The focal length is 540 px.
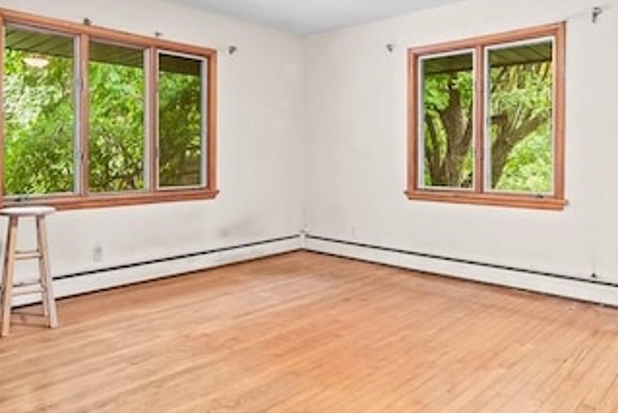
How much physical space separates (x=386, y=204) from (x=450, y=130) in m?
0.97

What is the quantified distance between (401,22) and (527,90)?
139 centimetres

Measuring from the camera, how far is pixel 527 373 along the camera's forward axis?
118 inches

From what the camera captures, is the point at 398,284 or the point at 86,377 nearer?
the point at 86,377

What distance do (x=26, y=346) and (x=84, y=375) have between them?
2.09ft

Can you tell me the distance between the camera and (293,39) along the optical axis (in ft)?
19.7

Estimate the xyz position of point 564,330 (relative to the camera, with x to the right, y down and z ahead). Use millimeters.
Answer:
(1634, 777, 3698)

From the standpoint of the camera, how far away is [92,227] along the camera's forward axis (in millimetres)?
4277

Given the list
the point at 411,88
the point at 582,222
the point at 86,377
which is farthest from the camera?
the point at 411,88

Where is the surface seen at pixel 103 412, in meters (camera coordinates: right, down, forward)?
(-0.91, 0.89, 2.39)

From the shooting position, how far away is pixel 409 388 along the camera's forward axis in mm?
2752

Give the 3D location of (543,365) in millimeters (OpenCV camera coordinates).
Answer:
(1252, 838, 3106)

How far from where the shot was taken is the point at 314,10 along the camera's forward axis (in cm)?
503

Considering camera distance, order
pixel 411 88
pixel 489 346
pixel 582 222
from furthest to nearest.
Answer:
pixel 411 88
pixel 582 222
pixel 489 346

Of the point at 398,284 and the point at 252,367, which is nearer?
the point at 252,367

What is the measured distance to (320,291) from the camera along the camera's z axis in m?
4.54

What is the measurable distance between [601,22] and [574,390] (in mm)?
2769

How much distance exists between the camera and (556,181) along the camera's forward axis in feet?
14.6

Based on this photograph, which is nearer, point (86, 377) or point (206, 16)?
point (86, 377)

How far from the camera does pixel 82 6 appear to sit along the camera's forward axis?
4.05m

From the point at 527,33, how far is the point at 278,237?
10.6 feet

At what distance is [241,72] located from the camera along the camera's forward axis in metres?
5.45

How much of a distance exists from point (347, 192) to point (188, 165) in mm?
1748
